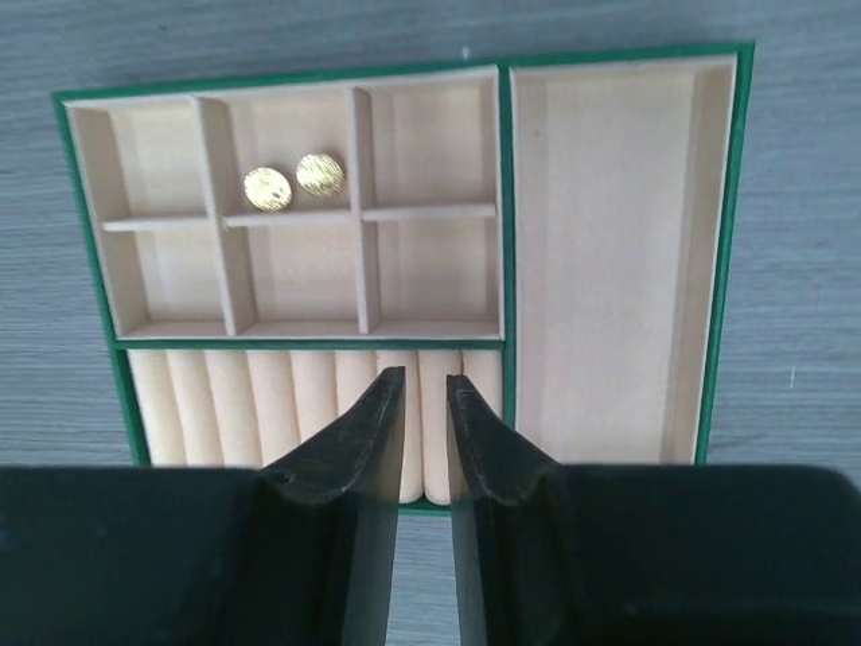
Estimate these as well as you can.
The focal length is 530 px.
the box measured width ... 152 mm
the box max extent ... 219 mm
